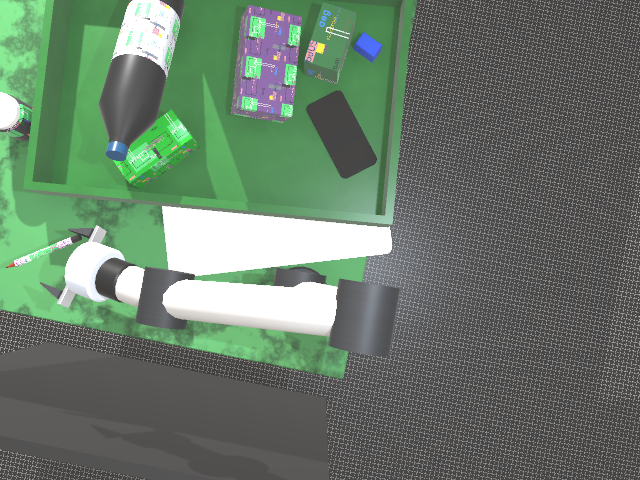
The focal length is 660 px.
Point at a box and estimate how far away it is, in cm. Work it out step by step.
Location: (329, 43)
Opposite edges: (318, 78), (341, 7)
Size in pixels = √((341 − 318)² + (78 − 7)²) = 75 px
True size ≈ 11.9 cm
Depth = focal length × true size / size in pixels = 660 × 11.9 / 75 = 104.7 cm
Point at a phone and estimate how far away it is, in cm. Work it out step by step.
Location: (341, 134)
Opposite edges: (322, 98), (360, 171)
Size in pixels = √((360 − 322)² + (171 − 98)²) = 82 px
True size ≈ 14.2 cm
Depth = focal length × true size / size in pixels = 660 × 14.2 / 82 = 114.3 cm
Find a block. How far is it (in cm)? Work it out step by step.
Location: (368, 47)
Opposite edges: (358, 40), (377, 54)
Size in pixels = √((377 − 358)² + (54 − 40)²) = 24 px
True size ≈ 4.1 cm
Depth = focal length × true size / size in pixels = 660 × 4.1 / 24 = 112.7 cm
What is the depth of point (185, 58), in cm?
115.3
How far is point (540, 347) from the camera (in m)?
1.876
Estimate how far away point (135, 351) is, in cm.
187.5
